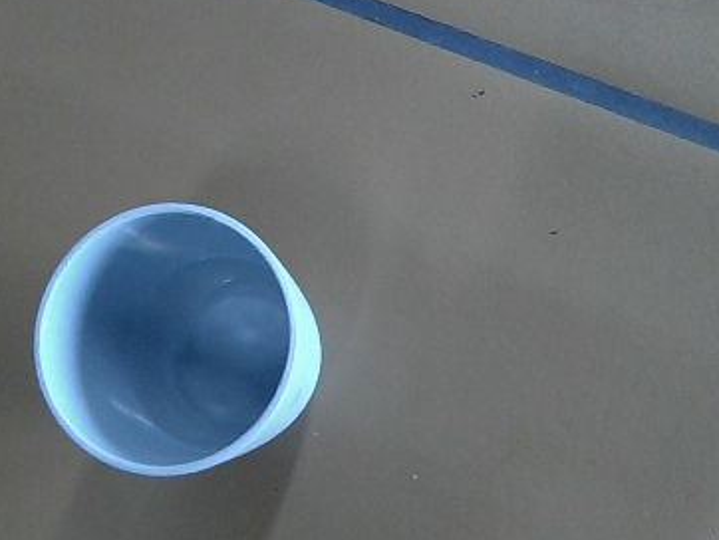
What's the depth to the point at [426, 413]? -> approximately 0.358 m
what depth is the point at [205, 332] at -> approximately 0.363 m
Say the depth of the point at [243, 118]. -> approximately 0.386 m
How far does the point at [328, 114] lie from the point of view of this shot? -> approximately 0.382 m
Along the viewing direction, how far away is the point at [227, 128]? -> approximately 0.386 m
